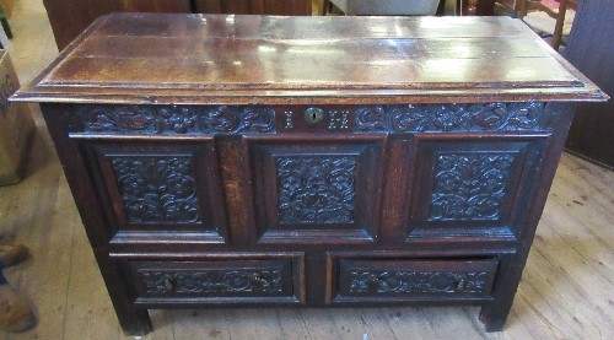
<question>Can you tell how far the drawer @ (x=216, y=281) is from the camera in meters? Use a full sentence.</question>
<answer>Looking through the camera, the drawer @ (x=216, y=281) is about 2.15 m away.</answer>
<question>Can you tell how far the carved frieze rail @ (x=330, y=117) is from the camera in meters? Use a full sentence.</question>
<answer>Looking through the camera, the carved frieze rail @ (x=330, y=117) is about 1.83 m away.</answer>
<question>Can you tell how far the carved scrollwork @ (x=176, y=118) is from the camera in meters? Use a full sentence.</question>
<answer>Looking through the camera, the carved scrollwork @ (x=176, y=118) is about 1.82 m away.</answer>
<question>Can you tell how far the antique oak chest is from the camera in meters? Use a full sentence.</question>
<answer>Looking through the camera, the antique oak chest is about 1.90 m away.</answer>
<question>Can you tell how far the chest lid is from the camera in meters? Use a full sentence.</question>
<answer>Looking through the camera, the chest lid is about 1.91 m away.</answer>
